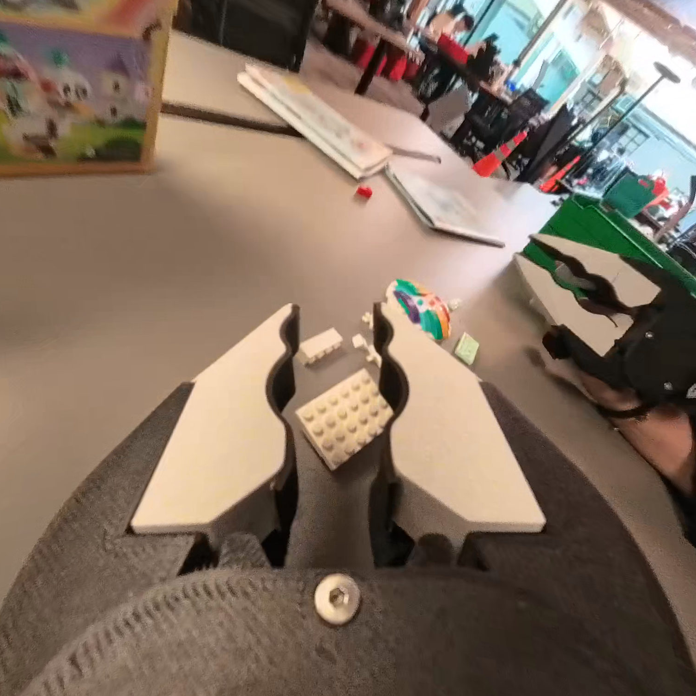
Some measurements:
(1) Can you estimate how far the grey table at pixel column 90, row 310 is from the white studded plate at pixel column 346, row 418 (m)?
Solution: 0.128
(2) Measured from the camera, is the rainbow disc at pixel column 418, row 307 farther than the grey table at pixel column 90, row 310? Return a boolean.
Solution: true
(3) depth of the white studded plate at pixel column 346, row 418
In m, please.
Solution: 0.186
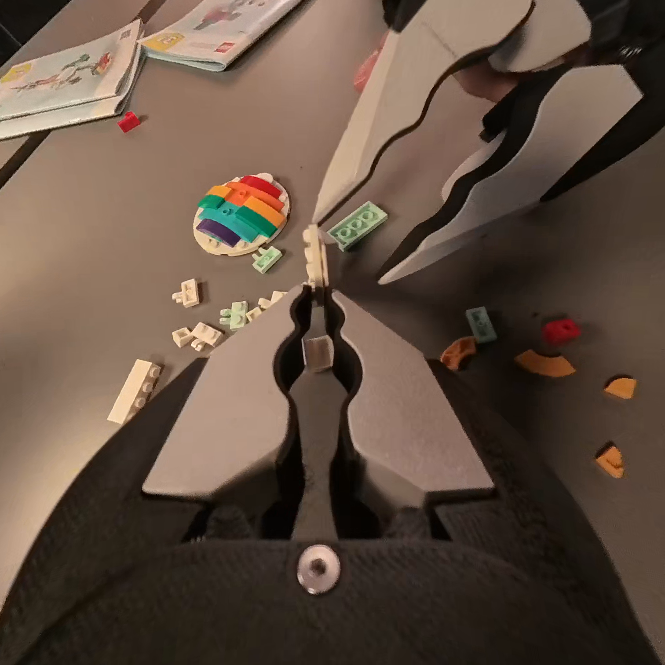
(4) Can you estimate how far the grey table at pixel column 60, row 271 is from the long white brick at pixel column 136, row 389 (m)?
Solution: 0.125
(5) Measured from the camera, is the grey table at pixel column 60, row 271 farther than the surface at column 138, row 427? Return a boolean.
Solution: true
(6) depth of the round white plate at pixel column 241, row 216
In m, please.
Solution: 0.205
